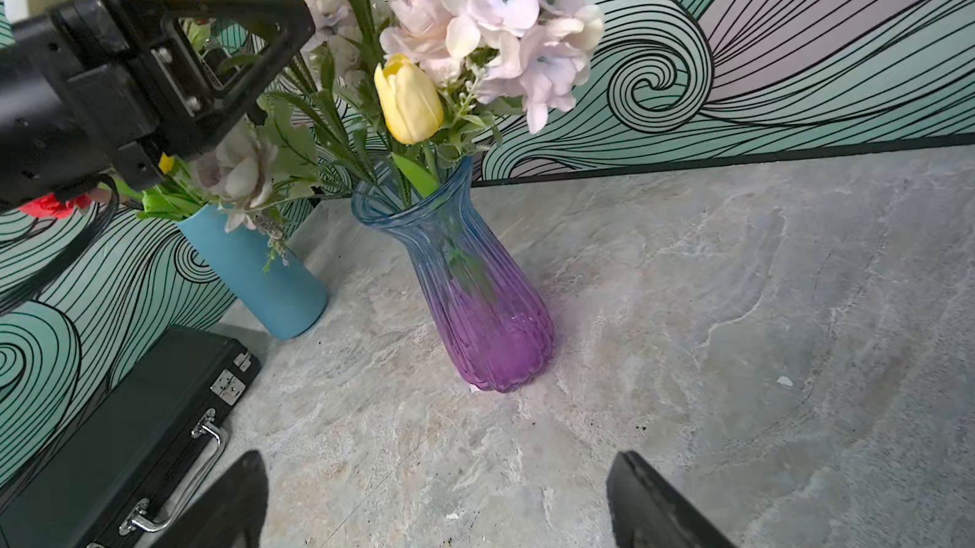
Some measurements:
The yellow tulip @ x=409, y=100 measures 0.030 meters across.
Measured point to point, the black case @ x=120, y=449 and the yellow tulip @ x=409, y=100 are 0.553 meters apart.
Along the camera's viewing axis, the yellow tulip @ x=409, y=100 is 0.212 meters out.
